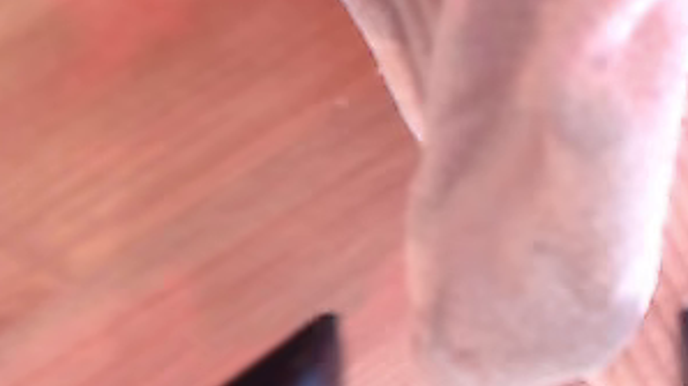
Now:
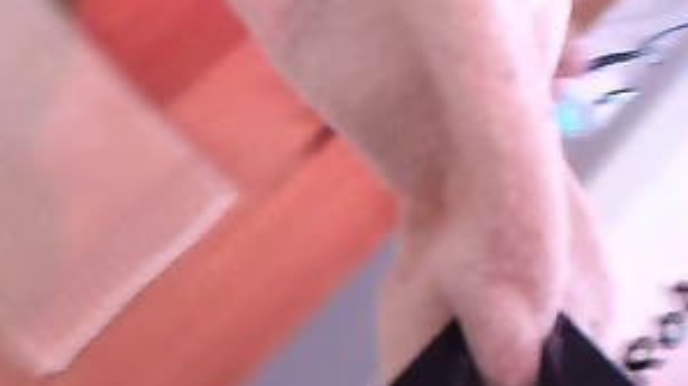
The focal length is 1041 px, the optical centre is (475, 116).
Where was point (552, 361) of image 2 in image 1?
on the gripper
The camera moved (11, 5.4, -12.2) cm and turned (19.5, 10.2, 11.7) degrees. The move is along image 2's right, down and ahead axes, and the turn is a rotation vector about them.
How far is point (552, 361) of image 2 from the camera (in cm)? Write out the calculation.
Match in image 1: it moves with the camera, so can't triangulate
Depth by eye ≈ 11.5 cm
